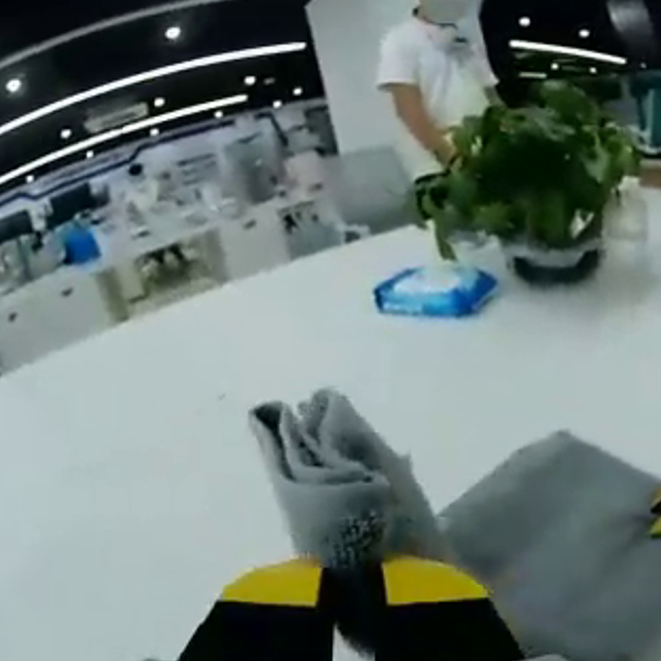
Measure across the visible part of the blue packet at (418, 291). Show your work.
Physical size ≈ 18.4 cm
Endpoints: (373, 291), (492, 291)
Size in pixels = 492 − 373 = 119 px
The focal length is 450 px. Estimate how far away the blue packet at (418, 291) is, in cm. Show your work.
Depth = focal length × physical size / size in pixels = 450 × 18.4 / 119 = 69.6 cm
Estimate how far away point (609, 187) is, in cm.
52.9
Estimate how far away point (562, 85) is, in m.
0.546
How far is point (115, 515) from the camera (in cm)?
38.6
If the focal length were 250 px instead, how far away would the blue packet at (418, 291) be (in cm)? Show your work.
Depth = focal length × physical size / size in pixels = 250 × 18.4 / 119 = 38.7 cm
